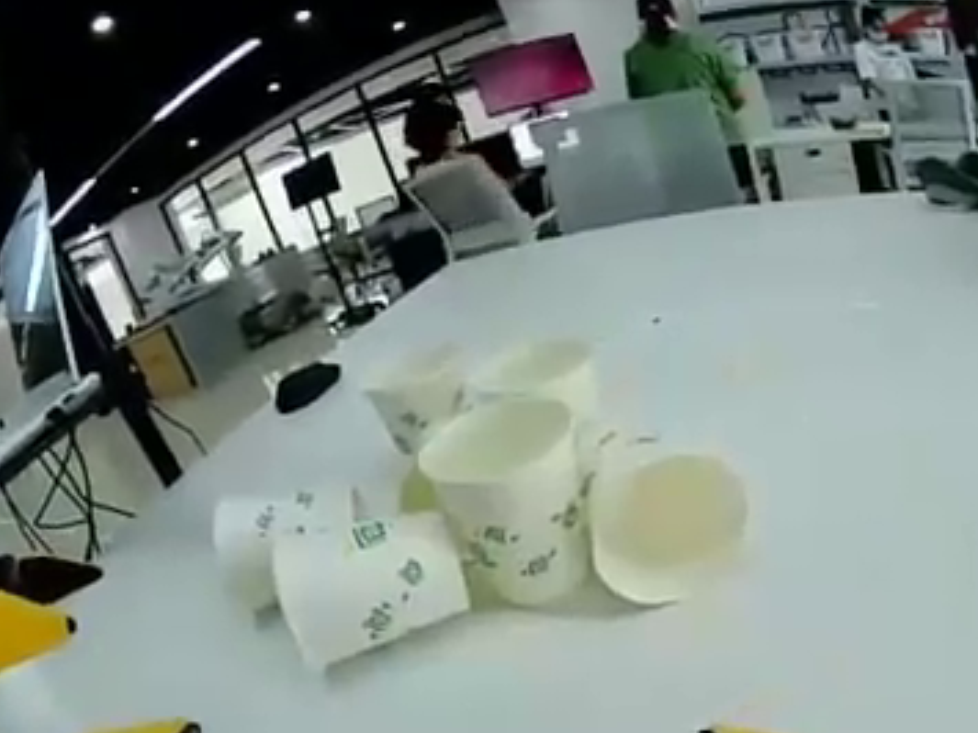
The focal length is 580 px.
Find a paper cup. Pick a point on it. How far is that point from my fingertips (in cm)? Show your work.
Where the fingertips would meet: at (493, 686), depth ≈ 12.8 cm
Paper cup: at (516, 497), depth ≈ 24.1 cm
Forward = object depth - fingertip depth = 24.1 - 12.8 = 11.3 cm
Right of the fingertips ≈ 1.9 cm
Down from the fingertips ≈ -3.5 cm
Distance = √(forward² + right² + down²) = √(11.3² + 1.9² + (-3.5)²) = 12.0 cm
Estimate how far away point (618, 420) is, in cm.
40.5
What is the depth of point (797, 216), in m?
0.740
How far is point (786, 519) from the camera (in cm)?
26.0
